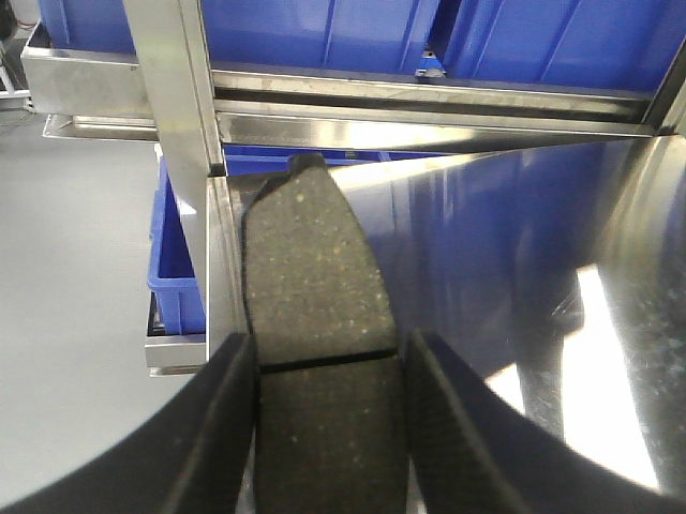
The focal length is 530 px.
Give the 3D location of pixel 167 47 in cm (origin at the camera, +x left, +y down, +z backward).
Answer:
(15.4, -17.5, -49.9)

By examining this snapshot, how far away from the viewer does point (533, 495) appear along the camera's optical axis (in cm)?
6.0

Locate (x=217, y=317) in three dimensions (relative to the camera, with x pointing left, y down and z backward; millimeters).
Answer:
(101, 74, -467)

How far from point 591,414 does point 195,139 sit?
1.483 ft

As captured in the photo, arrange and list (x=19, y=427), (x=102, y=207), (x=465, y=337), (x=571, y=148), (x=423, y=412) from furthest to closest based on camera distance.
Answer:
(x=102, y=207), (x=19, y=427), (x=571, y=148), (x=465, y=337), (x=423, y=412)

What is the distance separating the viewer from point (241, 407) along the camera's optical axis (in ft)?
0.32

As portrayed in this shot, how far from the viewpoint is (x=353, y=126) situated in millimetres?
617

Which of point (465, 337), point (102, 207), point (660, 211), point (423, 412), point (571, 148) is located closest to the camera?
point (423, 412)

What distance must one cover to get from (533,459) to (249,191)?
53.9 cm

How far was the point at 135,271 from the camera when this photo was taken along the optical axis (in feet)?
4.89

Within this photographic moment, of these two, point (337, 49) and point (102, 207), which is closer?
point (337, 49)

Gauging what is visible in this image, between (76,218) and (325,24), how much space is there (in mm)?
1295

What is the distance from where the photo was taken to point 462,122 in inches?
25.64

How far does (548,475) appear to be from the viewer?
0.06 m

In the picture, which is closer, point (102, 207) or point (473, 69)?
point (473, 69)

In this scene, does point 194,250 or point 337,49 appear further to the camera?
point 194,250

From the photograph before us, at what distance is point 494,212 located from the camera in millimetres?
572

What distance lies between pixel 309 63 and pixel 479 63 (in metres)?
0.22

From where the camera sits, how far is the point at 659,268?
519mm

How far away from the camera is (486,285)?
49.4 centimetres

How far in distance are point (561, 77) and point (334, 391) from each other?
0.72 m

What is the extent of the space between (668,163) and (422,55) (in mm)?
327

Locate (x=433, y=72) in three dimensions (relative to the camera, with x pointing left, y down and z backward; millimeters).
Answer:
(-135, -214, -703)
